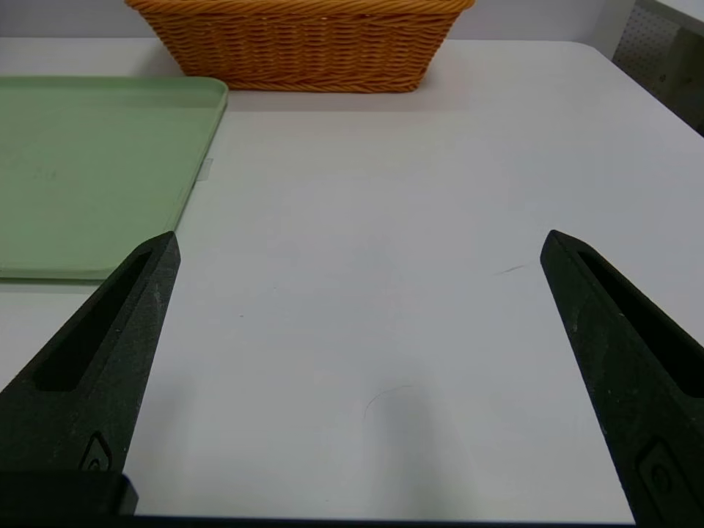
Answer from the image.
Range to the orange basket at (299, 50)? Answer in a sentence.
It's roughly 415 mm from the lens.
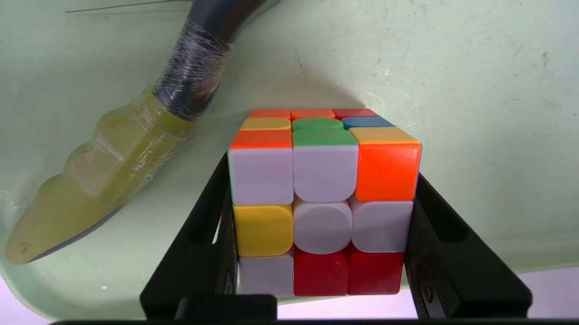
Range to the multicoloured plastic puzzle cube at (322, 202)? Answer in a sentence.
It's roughly 95 mm from the lens.
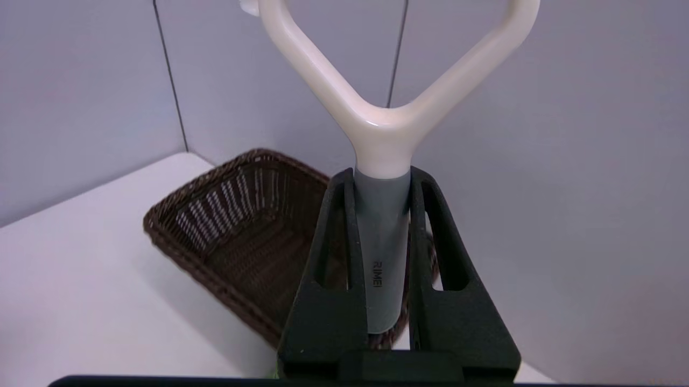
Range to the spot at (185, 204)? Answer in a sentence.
It's roughly 415 mm from the lens.
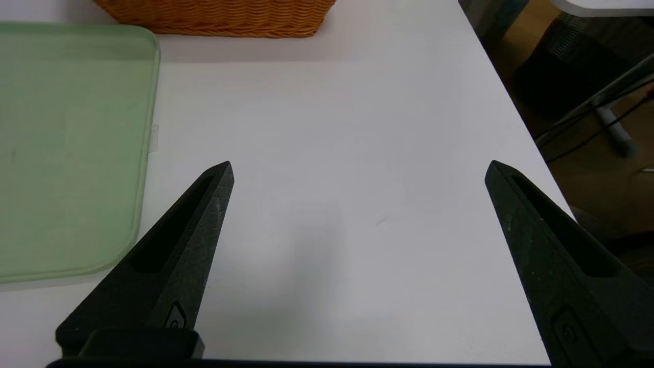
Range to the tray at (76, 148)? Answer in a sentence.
It's roughly 286 mm from the lens.
